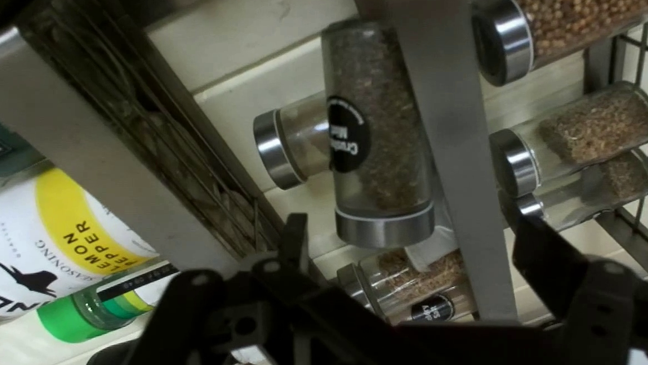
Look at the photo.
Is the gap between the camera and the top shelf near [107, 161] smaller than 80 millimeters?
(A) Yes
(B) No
(B)

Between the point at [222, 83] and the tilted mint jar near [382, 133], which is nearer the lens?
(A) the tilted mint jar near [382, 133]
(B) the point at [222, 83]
(A)

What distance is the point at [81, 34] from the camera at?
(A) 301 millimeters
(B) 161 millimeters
(B)

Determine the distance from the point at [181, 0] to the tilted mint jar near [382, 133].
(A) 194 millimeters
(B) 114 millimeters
(B)

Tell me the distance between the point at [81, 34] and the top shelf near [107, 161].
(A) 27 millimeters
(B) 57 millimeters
(B)

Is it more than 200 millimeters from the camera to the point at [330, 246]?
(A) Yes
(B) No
(A)

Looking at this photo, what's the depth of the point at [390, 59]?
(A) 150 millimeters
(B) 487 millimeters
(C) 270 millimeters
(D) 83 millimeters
(A)

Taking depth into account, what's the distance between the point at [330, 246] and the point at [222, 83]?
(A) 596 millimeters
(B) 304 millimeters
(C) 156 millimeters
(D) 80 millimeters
(C)

